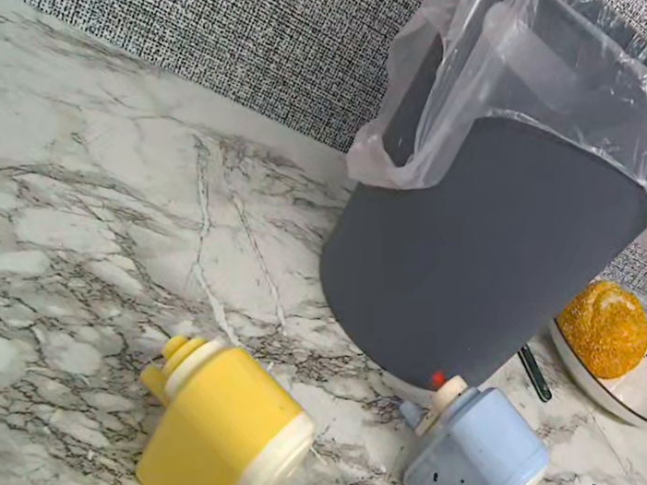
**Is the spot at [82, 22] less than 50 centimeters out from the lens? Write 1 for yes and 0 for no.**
0

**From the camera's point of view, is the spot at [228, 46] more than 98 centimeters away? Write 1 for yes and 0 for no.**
0

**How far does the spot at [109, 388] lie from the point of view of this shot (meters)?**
About 0.372 meters.

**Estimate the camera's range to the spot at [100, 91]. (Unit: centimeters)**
About 54.8 centimeters.

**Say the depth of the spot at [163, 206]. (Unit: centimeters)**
About 49.3 centimeters.

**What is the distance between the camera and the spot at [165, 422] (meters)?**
About 0.317 meters.

